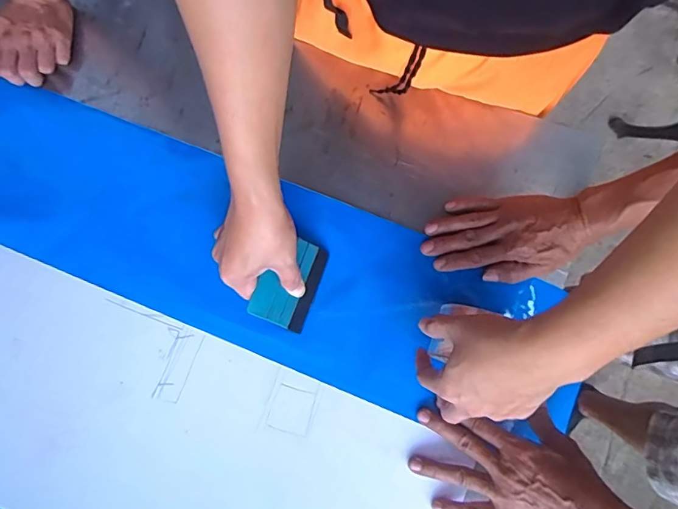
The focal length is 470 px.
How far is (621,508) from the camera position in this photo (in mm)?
402

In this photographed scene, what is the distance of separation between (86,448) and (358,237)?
370 millimetres

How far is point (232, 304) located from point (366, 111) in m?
0.29

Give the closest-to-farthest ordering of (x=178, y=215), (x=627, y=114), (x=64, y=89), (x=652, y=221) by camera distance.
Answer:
(x=652, y=221) → (x=178, y=215) → (x=64, y=89) → (x=627, y=114)

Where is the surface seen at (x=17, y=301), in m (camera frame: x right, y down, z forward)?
(-0.362, 0.053, 0.532)

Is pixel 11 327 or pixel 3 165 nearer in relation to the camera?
pixel 11 327

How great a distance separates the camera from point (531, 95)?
1.796 feet

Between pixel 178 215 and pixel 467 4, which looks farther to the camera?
pixel 178 215

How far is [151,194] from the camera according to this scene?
0.57 m

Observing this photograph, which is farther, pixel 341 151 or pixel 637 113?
pixel 637 113

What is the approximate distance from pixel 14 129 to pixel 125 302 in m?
0.28

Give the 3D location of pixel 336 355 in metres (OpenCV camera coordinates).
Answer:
(-0.003, 0.113, 0.529)

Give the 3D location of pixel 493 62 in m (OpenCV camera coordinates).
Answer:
(0.162, -0.202, 0.498)

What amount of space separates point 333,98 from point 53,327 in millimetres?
426

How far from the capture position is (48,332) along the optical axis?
0.53 m

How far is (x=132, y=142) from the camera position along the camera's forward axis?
1.918ft

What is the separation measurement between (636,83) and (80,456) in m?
1.67

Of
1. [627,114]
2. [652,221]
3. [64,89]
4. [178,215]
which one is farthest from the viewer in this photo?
[627,114]

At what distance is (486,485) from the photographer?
1.501ft

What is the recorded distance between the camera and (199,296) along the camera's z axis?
0.55 meters

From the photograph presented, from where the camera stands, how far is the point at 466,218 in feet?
1.77

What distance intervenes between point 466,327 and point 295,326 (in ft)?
0.66

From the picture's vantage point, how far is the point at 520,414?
40.0 centimetres
